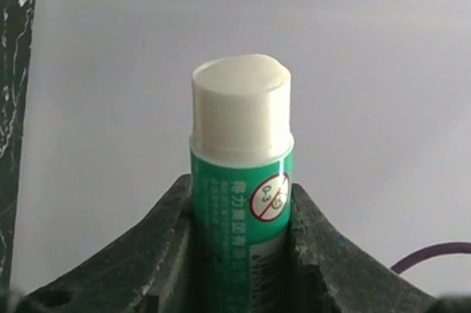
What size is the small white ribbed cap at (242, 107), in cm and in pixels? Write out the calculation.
True size ≈ 2.0 cm
Edges: (242, 56), (242, 166)
Size in the image = 166 − 56 = 110 px
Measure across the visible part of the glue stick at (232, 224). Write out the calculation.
True size ≈ 1.8 cm
Edges: (197, 224), (288, 224)
Size in the image = 288 − 197 = 91 px
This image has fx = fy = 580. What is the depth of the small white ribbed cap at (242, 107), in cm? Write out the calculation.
Depth = focal length × true size / size in the image = 580 × 2.0 / 110 = 10.5 cm
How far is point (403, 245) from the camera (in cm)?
75.6
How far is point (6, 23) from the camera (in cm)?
74.3
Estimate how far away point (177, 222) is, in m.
0.110
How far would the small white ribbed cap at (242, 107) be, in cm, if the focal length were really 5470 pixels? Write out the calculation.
Depth = focal length × true size / size in the image = 5470 × 2.0 / 110 = 99.5 cm
